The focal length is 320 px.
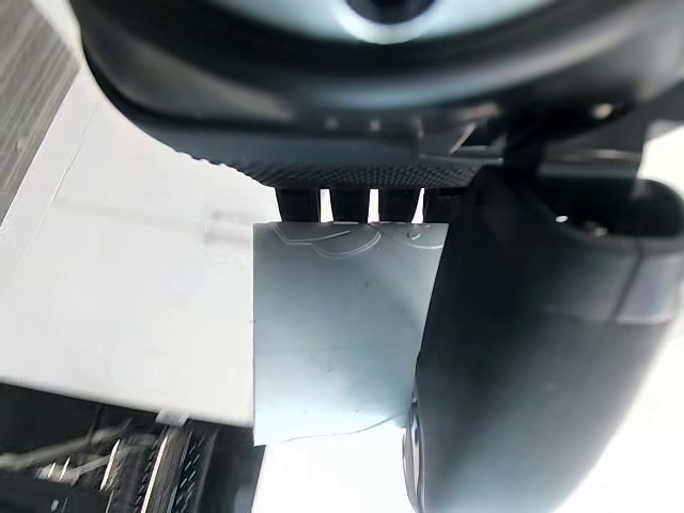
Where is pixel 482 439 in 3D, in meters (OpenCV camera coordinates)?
(0.021, 0.029, 0.054)

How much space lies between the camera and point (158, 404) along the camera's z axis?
2.159ft

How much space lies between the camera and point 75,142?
2.558ft

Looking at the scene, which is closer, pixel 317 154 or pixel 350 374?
pixel 317 154

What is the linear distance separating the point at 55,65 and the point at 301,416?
121.7cm

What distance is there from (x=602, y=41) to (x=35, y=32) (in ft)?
4.006

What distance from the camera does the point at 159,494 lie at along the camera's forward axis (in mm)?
616

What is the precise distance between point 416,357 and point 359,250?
1.31 inches

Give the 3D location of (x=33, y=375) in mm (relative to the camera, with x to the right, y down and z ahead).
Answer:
(-670, 215, 648)

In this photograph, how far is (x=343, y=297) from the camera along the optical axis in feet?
0.278

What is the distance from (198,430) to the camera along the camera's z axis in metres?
0.652

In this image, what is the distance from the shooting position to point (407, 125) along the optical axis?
0.154 ft

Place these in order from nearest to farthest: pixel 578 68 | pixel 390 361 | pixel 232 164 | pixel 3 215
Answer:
pixel 578 68 < pixel 232 164 < pixel 390 361 < pixel 3 215

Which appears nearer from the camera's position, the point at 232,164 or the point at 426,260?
the point at 232,164

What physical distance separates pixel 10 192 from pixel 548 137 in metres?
1.109

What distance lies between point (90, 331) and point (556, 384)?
0.880m

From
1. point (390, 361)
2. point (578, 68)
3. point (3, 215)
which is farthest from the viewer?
point (3, 215)

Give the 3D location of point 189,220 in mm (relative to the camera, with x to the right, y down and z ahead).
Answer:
(-398, -123, 758)

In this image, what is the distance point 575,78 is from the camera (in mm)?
40

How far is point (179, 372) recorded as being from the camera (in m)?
0.676

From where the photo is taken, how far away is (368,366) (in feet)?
0.278

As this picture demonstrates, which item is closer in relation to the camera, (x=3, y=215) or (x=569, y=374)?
(x=569, y=374)

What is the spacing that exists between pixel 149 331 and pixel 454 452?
792mm
